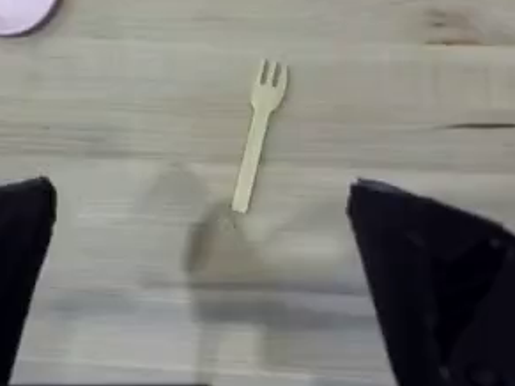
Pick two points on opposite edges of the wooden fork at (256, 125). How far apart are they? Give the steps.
Actual size ≈ 11.0 cm
Opposite edges: (231, 208), (276, 63)
Size in the image = √((276 − 231)² + (208 − 63)²) = 152 px
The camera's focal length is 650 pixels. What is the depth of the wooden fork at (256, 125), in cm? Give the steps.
Distance = focal length × actual size / size in the image = 650 × 11.0 / 152 = 47.0 cm
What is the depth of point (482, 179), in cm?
44.9
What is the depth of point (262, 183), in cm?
46.1
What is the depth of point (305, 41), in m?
0.47
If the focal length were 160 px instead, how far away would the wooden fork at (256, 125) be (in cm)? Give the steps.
Distance = focal length × actual size / size in the image = 160 × 11.0 / 152 = 11.6 cm
